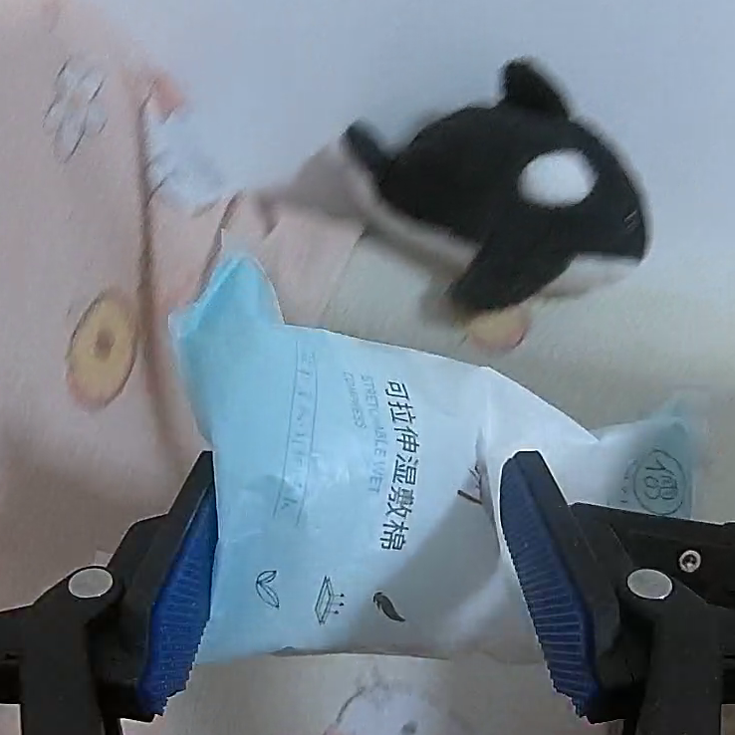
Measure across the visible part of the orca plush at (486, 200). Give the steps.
Real span ≈ 16.6 cm
Edge pixels: (392, 238), (612, 151)
Apparent span = √((612 − 392)² + (238 − 151)²) = 237 px
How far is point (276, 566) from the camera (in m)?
0.100
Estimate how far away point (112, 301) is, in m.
0.371
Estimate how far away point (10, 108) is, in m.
0.273
